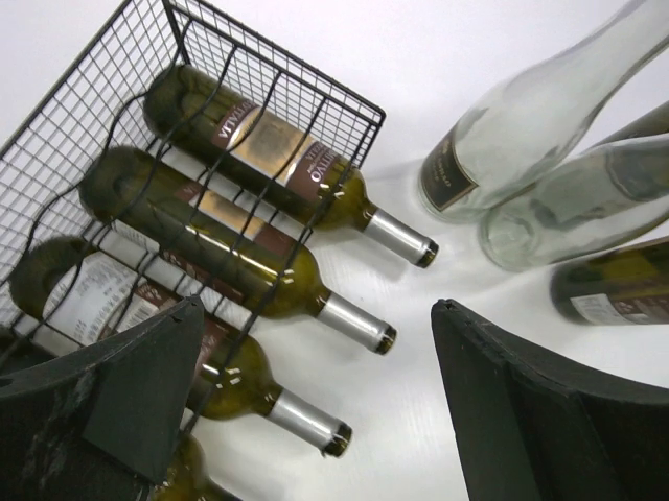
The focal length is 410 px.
Input: Would a small move of the gripper to the camera's right take it farther from the dark green wine bottle at pixel 157,221?
Output: Yes.
Input: Seen from the wrist camera, if the arm fetches the dark green wine bottle at pixel 157,221 and brings it back to the gripper's starting point, is the trip out a move to the left?
Output: Yes.
